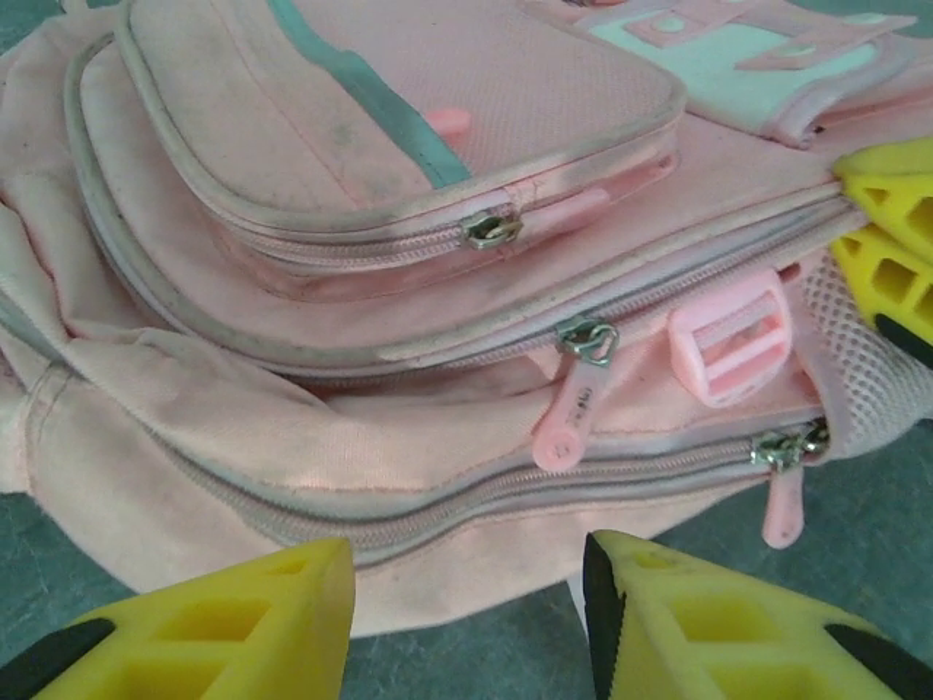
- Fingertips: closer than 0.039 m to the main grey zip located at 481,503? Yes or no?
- No.
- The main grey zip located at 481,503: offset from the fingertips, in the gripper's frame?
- Right by 0.004 m, down by 0.034 m and forward by 0.054 m.
